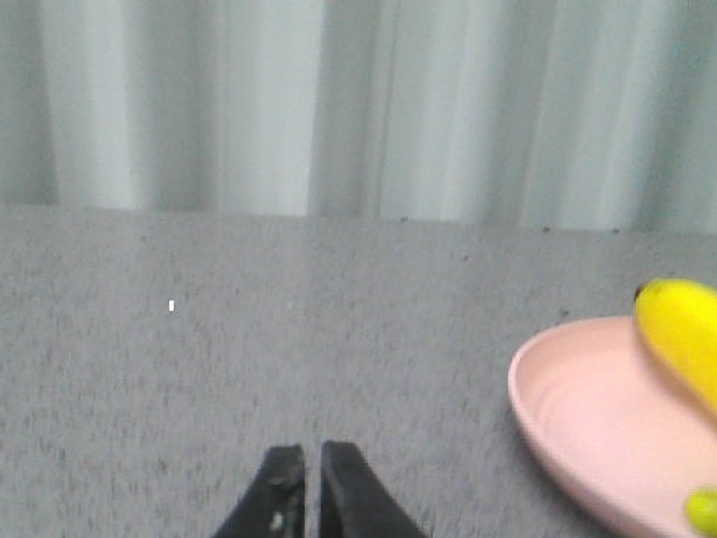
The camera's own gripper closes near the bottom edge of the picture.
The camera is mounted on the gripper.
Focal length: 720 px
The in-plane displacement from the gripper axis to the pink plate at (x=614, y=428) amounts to 6 in right and 4 in down.
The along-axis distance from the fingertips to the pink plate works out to 8 in.
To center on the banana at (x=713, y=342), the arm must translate right.
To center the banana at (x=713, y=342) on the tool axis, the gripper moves 7 in right and 2 in down.
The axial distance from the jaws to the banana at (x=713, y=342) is 8 in.
